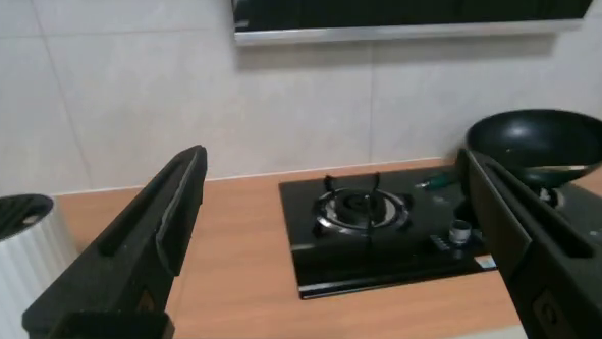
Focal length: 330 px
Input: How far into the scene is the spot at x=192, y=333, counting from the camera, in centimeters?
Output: Its depth is about 48.1 cm.
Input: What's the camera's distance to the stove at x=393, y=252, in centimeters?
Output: I'd say 63.1 cm.
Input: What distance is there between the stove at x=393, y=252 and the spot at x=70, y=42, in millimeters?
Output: It comes to 852 mm.
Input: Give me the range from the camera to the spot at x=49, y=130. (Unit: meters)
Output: Maybe 0.846 m.
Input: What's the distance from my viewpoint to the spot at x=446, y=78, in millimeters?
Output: The camera is 949 mm from the spot at x=446, y=78.
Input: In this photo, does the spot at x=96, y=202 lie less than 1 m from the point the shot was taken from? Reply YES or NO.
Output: YES
